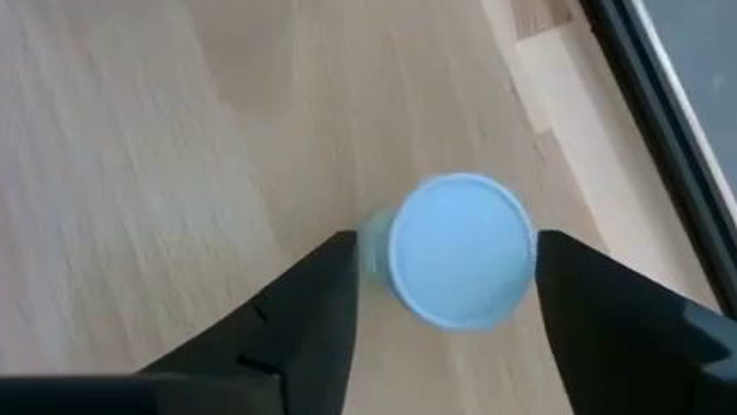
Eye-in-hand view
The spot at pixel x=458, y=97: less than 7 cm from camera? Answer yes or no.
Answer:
No.
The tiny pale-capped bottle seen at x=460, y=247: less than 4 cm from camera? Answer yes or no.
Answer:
No.
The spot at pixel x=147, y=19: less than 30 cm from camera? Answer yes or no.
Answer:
Yes.
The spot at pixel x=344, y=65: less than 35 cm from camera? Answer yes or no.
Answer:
Yes.
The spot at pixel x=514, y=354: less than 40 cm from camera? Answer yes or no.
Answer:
Yes.
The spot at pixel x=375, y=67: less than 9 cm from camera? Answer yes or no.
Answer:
No.
